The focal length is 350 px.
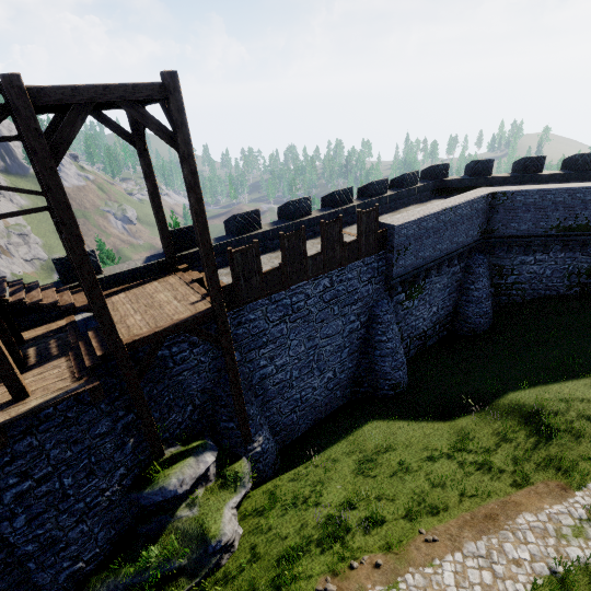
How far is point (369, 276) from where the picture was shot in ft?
53.6

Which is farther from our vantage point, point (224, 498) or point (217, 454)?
point (217, 454)

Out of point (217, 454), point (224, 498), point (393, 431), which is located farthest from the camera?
point (393, 431)

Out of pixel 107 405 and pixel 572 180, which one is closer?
pixel 107 405

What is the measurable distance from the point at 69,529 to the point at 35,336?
587 cm

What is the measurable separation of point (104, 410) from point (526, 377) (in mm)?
18296

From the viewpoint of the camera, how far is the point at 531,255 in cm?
2124

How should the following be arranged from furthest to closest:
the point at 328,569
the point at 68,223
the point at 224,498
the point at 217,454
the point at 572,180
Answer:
the point at 572,180
the point at 217,454
the point at 224,498
the point at 328,569
the point at 68,223

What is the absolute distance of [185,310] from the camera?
35.3 feet

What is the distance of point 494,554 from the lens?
9606 mm

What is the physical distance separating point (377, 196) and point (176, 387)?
15.1 m

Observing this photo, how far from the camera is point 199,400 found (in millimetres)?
12826

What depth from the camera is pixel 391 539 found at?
35.5ft

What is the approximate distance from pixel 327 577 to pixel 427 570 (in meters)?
2.77

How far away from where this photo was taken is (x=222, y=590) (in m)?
10.1

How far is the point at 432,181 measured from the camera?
2303cm

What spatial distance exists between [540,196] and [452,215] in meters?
5.71

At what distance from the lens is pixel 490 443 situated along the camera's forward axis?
562 inches

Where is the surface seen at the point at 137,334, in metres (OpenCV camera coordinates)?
(-4.35, 1.08, 9.63)

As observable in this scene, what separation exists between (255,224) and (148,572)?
13173 mm

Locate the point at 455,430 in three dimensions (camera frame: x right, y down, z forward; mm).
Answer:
(7218, 6096, 15583)

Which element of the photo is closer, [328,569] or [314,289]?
[328,569]

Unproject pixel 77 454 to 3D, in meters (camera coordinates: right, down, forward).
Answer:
(-5.97, 4.36, 9.47)
